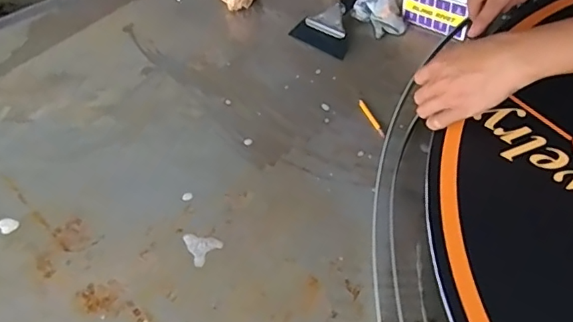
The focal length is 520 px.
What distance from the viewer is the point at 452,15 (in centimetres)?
90.5

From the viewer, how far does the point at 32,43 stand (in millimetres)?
1059

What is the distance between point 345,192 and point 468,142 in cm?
22.5

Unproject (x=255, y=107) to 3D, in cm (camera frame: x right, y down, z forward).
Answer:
(-5.1, -9.1, 89.4)

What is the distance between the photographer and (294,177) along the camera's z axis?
31.59 inches

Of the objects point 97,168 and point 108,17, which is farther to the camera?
point 108,17

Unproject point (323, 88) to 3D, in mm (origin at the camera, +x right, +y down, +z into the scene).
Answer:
(66, -125, 898)

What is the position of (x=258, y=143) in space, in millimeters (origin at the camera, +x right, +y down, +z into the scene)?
(-43, -28, 845)

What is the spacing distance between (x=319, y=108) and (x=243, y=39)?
243 mm

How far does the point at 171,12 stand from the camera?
1070mm

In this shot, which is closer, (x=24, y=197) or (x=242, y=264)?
(x=242, y=264)

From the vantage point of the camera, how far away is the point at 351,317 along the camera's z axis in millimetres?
653

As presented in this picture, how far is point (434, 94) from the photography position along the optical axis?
2.011ft

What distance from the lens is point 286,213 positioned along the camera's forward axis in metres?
0.762

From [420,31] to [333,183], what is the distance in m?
0.390

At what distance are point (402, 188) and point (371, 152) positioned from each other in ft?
0.261

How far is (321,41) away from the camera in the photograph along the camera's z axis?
3.175ft

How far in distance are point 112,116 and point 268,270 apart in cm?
40.8

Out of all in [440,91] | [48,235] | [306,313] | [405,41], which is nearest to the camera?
[440,91]

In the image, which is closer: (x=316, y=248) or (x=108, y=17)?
(x=316, y=248)

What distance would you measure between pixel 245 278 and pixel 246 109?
1.005ft

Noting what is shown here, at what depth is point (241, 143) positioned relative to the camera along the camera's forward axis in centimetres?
84.8

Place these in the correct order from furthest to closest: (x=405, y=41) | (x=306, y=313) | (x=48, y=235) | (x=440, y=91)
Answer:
(x=405, y=41), (x=48, y=235), (x=306, y=313), (x=440, y=91)
